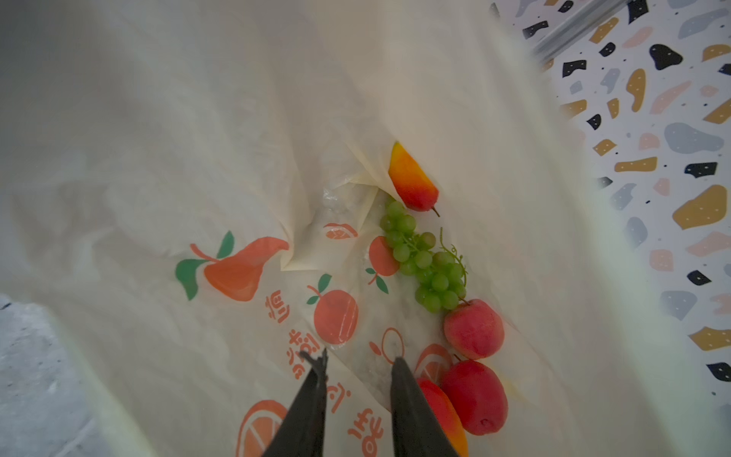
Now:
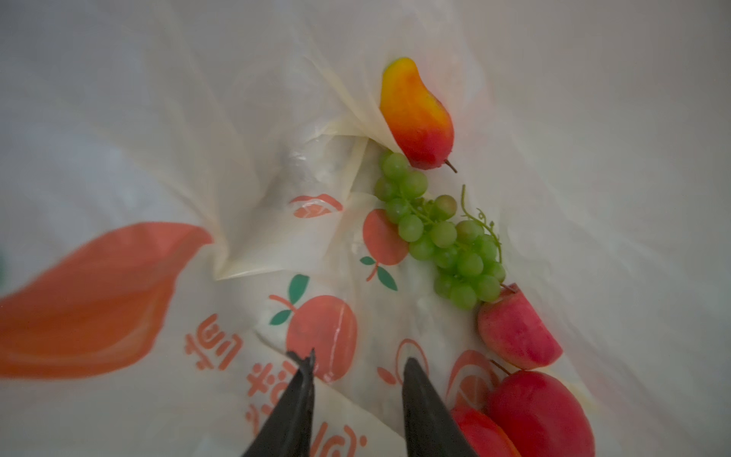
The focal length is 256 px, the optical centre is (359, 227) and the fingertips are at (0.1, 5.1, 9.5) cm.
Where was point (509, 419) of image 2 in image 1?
[454, 391]
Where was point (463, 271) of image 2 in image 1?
[434, 286]
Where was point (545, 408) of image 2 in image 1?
[479, 387]
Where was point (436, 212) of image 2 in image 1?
[421, 243]
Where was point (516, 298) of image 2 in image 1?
[469, 309]
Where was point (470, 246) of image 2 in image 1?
[442, 270]
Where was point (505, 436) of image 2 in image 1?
[449, 401]
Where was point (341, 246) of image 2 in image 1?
[353, 259]
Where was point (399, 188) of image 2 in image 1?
[397, 225]
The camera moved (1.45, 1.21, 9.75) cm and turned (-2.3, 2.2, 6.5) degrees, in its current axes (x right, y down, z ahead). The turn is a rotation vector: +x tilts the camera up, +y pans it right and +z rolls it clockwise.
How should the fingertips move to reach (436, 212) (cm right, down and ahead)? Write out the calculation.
Same point in image 1: (421, 243)
Lens distortion: small, but non-square pixels can throw off triangulation
Depth by eye ≈ 20.6 cm
Right of the camera = (x − centre x) × depth ÷ focal length = (436 − 359) × 20.6 ÷ 256 = 6.2 cm
Down from the camera = (y − centre y) × depth ÷ focal length = (212 − 227) × 20.6 ÷ 256 = -1.2 cm
From the fingertips = (right, down, depth) − fingertips = (6.2, -1.2, 20.6) − (0.1, 5.1, 9.5) = (6.1, -6.3, 11.1) cm
Between the fingers? no
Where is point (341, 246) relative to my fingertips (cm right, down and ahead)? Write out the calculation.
Same point in image 1: (353, 259)
Lens distortion: small, but non-square pixels can throw off triangulation
Depth by eye ≈ 17.9 cm
Right of the camera = (x − centre x) × depth ÷ focal length = (341 − 359) × 17.9 ÷ 256 = -1.3 cm
Down from the camera = (y − centre y) × depth ÷ focal length = (246 − 227) × 17.9 ÷ 256 = 1.3 cm
From the fingertips = (right, down, depth) − fingertips = (-1.3, 1.3, 17.9) − (0.1, 5.1, 9.5) = (-1.4, -3.8, 8.4) cm
Between the fingers? no
